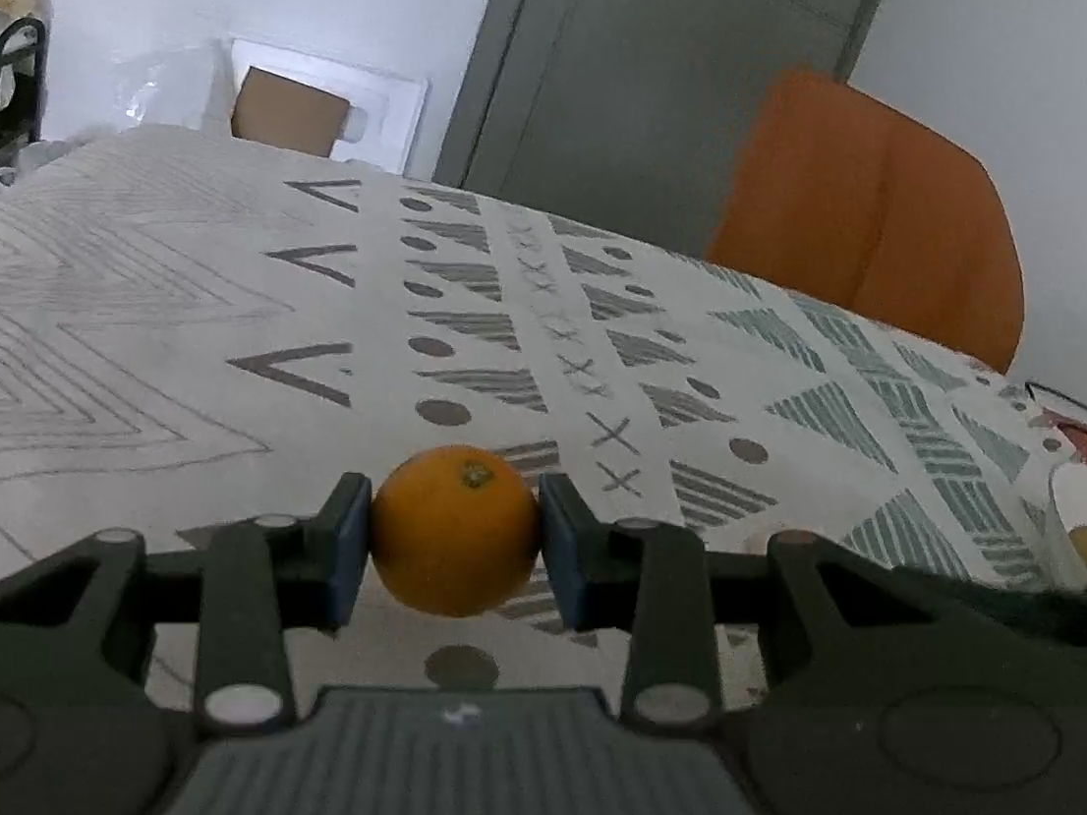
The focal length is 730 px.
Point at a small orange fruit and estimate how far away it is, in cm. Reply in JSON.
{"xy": [453, 528], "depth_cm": 12.9}
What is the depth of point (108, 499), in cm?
17.4
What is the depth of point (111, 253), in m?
0.278
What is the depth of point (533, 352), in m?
0.305
